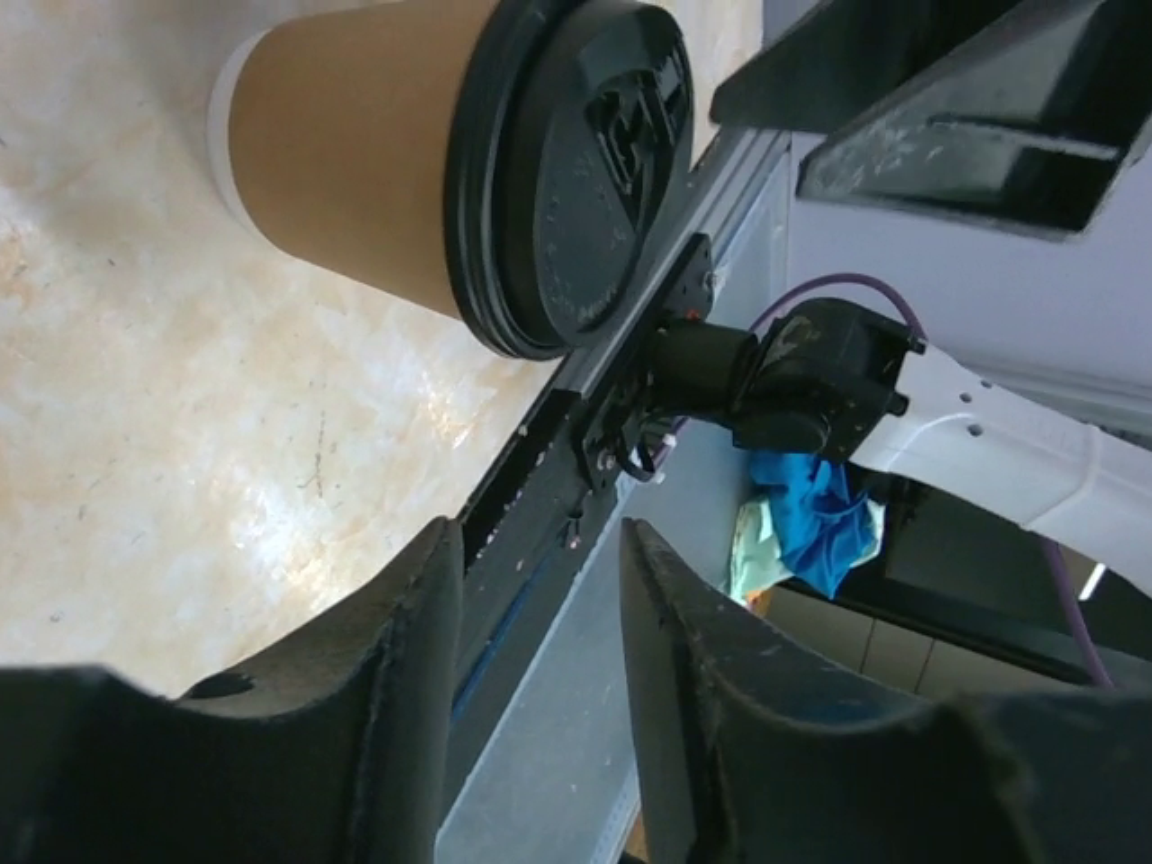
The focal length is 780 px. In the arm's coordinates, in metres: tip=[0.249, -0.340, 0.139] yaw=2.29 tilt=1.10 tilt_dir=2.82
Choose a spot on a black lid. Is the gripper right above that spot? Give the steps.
Black lid: pixel (575, 112)
Going straight down, the gripper lands at: (138, 409)
Offset right in the picture ≈ 0.039 m
Offset up in the picture ≈ 0.075 m
Picture right, in the arm's axes = (cos(yaw), sin(yaw)) = (cos(2.29), sin(2.29)) = (-0.659, 0.752)
Picture up, in the arm's axes = (-sin(yaw), cos(yaw)) = (-0.752, -0.659)
Move = offset right × picture right + offset up × picture up = 0.039 × (-0.659, 0.752) + 0.075 × (-0.752, -0.659) = (-0.082, -0.020) m
Target = tip + move = (0.249, -0.340) + (-0.082, -0.020) = (0.167, -0.360) m
Distance to move = √((-0.082)² + (-0.020)²) = 0.084 m
Lined up (within 0.02 m)? 0.084 ≥ 0.02, so no
